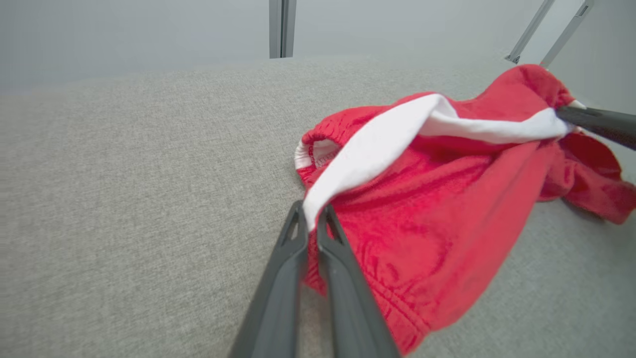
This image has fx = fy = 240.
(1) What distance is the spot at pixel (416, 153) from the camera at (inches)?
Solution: The depth is 6.1 in.
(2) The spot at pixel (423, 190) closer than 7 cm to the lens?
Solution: no
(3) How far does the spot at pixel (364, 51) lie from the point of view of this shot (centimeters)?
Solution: It's 70.7 cm away.
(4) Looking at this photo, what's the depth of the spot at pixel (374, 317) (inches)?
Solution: 2.2 in or so.
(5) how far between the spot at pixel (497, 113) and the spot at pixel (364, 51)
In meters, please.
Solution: roughly 0.636 m
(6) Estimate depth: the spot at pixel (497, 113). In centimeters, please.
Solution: Close to 17.7 cm.
